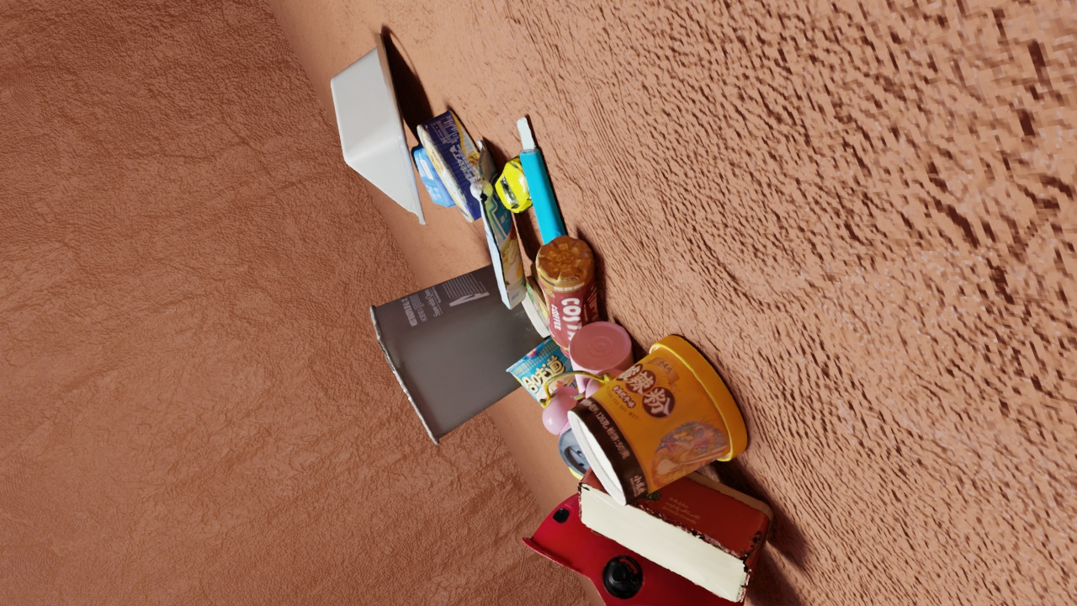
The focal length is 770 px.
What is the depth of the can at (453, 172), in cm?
100.7
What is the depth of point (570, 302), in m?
0.796
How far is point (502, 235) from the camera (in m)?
0.922
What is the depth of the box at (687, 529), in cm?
70.7
